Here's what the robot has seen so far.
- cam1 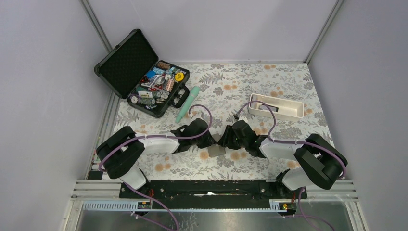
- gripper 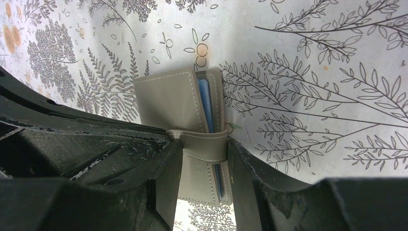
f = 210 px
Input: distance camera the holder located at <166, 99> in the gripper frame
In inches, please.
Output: 6 inches.
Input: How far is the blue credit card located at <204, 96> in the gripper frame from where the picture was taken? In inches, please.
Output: 6 inches.
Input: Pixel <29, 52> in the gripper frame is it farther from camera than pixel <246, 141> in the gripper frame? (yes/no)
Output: Yes.
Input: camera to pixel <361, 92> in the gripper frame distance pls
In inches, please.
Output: 4 inches.
